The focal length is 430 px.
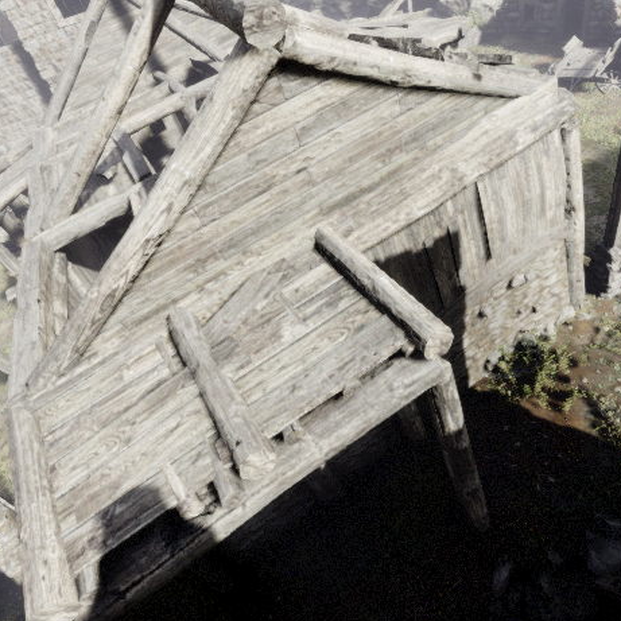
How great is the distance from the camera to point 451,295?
7.83 meters

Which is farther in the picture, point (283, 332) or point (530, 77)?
point (530, 77)

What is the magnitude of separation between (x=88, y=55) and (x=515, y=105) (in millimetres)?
14909

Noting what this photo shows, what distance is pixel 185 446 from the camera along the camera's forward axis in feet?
15.5

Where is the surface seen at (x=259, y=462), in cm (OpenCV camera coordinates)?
(-51, 151, 445)

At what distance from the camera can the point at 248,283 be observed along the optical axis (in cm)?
563

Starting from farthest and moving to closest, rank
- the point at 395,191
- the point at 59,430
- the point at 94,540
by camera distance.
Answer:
the point at 395,191, the point at 59,430, the point at 94,540

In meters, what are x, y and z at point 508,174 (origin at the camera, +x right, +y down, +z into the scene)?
(3.34, -2.30, 7.06)

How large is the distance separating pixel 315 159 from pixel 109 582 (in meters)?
5.10

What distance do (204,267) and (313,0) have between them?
32718 millimetres

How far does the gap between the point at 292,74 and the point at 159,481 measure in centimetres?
456

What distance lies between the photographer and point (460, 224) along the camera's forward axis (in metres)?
7.11

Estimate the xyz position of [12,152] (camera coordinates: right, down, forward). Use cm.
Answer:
(-1057, -563, 1508)

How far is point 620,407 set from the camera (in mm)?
8493

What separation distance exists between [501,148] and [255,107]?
4.12 metres

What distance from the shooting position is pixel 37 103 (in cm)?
2293

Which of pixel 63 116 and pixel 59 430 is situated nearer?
pixel 59 430

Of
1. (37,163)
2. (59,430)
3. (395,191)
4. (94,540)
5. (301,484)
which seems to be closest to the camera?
(94,540)

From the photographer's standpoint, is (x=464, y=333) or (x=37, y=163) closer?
(x=464, y=333)

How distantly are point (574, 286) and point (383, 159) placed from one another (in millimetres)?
6302

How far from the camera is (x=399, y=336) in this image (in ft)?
15.9

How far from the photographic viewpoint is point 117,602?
4.43 m

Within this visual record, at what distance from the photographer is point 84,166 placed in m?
8.23
